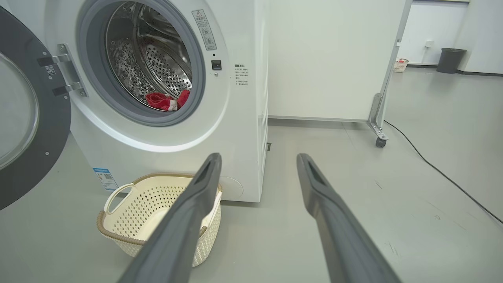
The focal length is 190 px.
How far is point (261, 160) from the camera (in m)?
0.581
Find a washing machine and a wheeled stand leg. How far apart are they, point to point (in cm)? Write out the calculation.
Washing machine: at (95, 53), depth: about 46.3 cm
Wheeled stand leg: at (383, 138), depth: about 89.6 cm
Offset across the image: about 102.7 cm
Depth offset = 89.6 - 46.3 = 43.3 cm
Total distance = sqrt(offset across the image^2 + depth offset^2) = sqrt(102.7^2 + 43.3^2) = 111.5 cm
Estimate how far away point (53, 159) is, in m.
0.432
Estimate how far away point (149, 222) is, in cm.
58.0
